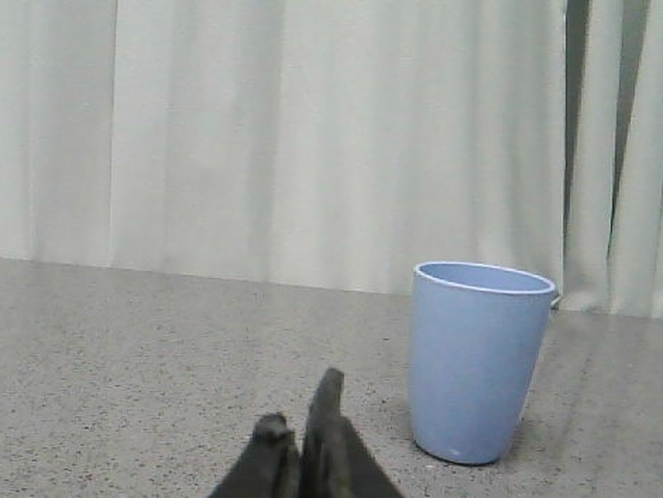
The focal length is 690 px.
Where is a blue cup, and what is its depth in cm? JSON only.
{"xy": [481, 316], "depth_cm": 36.3}
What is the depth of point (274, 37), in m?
0.739
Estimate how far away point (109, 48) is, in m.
0.731
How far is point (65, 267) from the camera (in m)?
0.782
